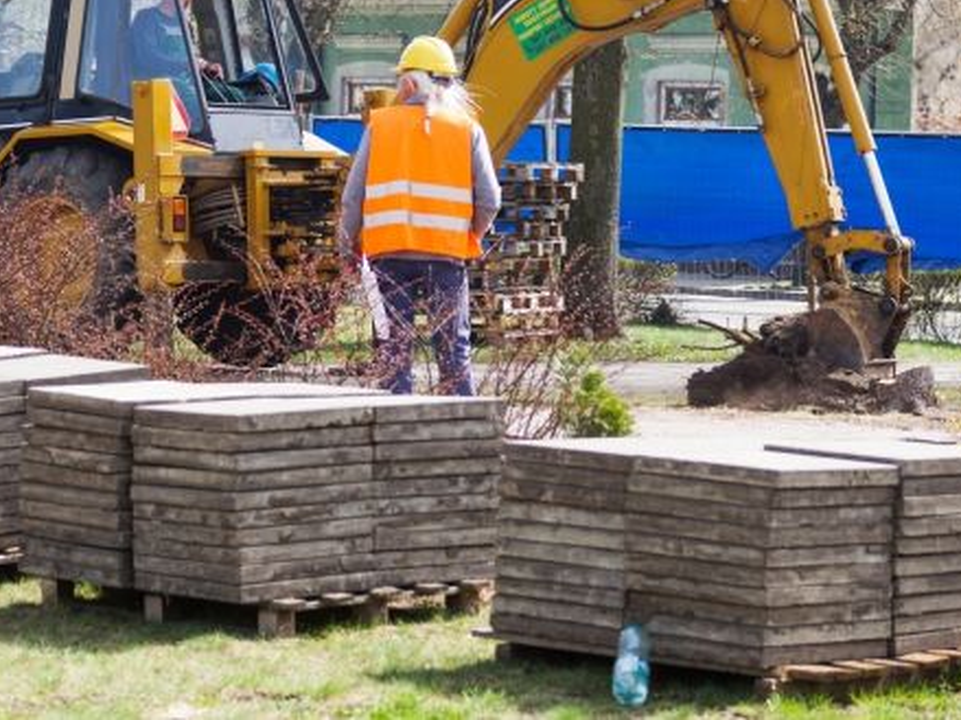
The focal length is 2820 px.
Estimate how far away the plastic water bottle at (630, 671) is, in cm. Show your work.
Edge pixels: (631, 623), (631, 708)
True size ≈ 25.1 cm
Size in the image = 708 - 623 = 85 px
Distance = focal length · true size / size in the image = 2820 · 25.1 / 85 = 832.7 cm
